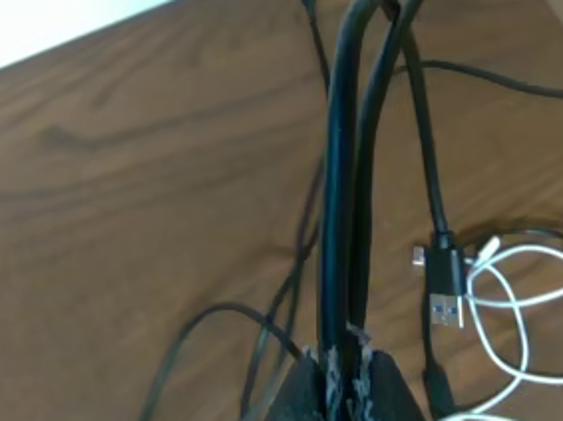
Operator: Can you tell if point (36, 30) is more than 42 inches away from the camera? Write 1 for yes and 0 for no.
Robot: 0
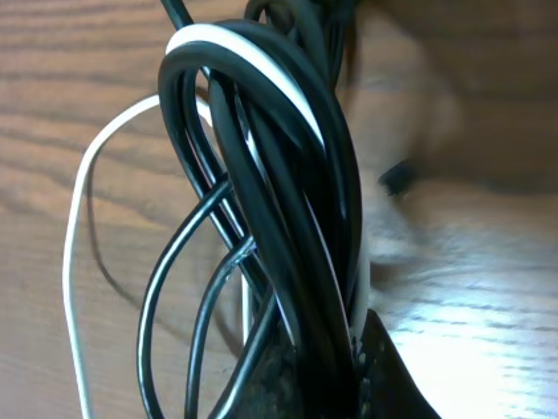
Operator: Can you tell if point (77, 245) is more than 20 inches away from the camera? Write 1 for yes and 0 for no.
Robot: 0
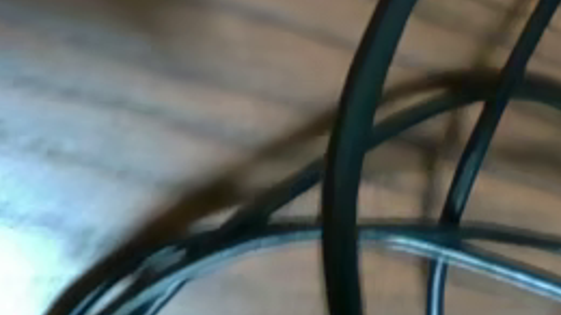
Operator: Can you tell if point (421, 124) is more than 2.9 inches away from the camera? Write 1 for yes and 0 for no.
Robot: 1
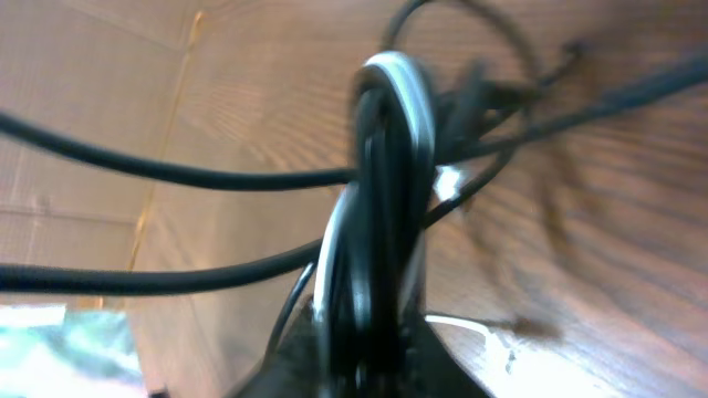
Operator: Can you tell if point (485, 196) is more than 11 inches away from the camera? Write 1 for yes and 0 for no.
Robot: 0
